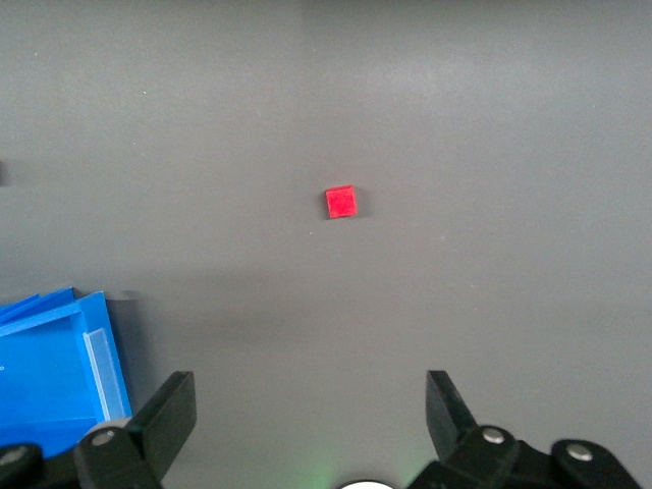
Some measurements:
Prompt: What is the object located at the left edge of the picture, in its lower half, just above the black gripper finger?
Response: It is a blue plastic container.

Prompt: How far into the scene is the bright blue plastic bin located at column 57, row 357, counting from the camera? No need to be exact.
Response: 24 in

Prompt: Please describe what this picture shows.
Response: The picture shows a plain grey surface with a small red cube near the centre, a blue plastic container at the lower left, and black gripper fingers along the bottom edge.

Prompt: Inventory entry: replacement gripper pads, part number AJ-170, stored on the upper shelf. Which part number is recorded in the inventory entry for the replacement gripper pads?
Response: The recorded part number is AJ-170.

